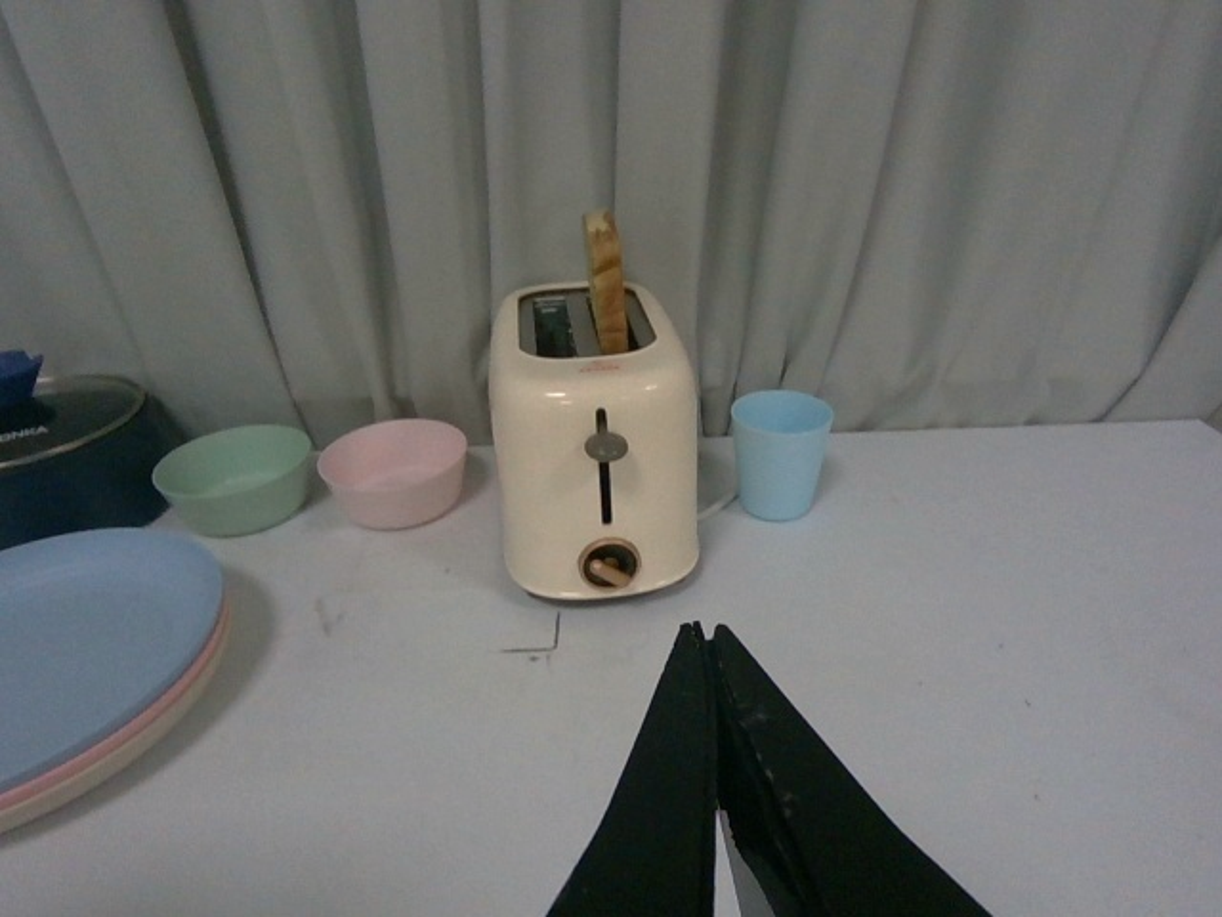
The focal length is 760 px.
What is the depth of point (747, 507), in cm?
60.0
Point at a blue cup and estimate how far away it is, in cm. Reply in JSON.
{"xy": [766, 459], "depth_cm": 56.5}
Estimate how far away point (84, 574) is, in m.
0.525
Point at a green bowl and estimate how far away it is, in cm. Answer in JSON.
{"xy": [243, 463], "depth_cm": 66.0}
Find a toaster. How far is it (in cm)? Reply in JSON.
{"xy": [592, 428], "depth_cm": 44.5}
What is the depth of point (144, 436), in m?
0.606
